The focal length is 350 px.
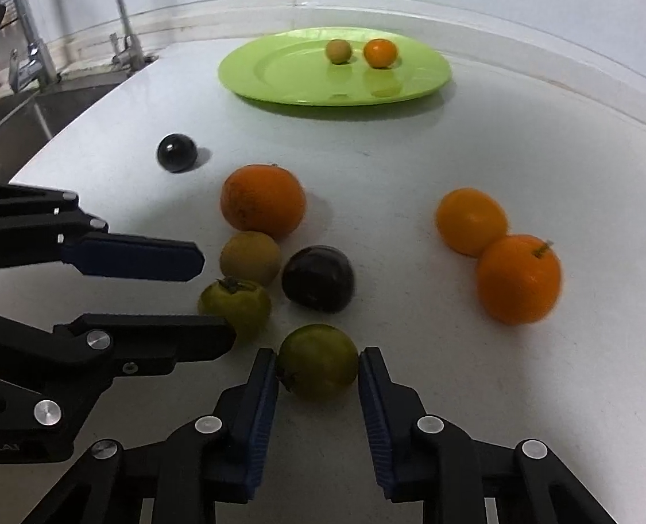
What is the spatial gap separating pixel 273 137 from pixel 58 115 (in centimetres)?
54.3

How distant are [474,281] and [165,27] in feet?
1.830

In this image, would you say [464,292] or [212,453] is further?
[464,292]

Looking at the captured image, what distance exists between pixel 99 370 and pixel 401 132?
235 mm

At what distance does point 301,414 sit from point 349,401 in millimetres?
19

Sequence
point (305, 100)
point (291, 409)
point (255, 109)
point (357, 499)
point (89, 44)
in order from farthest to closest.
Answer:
point (89, 44)
point (255, 109)
point (305, 100)
point (291, 409)
point (357, 499)

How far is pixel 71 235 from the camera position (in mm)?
110

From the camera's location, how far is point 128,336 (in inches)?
3.55

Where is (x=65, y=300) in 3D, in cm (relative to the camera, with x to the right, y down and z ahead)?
(-14.3, 2.1, 15.8)

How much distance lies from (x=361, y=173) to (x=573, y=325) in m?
0.149

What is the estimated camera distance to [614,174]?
0.721 ft

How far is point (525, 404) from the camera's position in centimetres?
12.2

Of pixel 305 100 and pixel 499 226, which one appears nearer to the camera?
pixel 499 226

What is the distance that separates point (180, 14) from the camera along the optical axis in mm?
409

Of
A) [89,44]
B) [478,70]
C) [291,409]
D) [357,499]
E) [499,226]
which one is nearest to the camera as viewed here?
[357,499]

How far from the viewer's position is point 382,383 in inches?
3.62

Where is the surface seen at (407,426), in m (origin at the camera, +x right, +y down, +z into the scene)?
(0.020, 0.039, 0.076)

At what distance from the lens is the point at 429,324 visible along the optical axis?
0.486 feet

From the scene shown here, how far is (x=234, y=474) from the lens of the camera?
0.064 metres

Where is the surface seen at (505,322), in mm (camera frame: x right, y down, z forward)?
(80, 27, 140)

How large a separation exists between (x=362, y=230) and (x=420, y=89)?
5.89 inches

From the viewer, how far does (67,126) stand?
0.294m

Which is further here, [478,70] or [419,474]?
[478,70]
